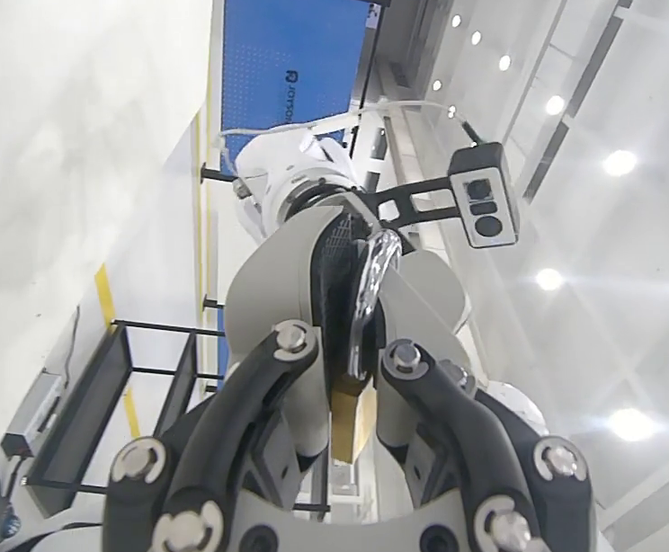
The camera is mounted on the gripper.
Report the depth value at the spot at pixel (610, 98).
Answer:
Around 8.00 m
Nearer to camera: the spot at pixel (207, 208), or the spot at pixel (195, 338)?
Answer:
The spot at pixel (195, 338)
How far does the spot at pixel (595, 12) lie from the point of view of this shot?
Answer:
Around 8.04 m
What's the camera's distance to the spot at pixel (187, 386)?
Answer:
Around 2.32 m
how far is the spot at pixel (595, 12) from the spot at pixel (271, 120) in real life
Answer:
Around 8.67 m
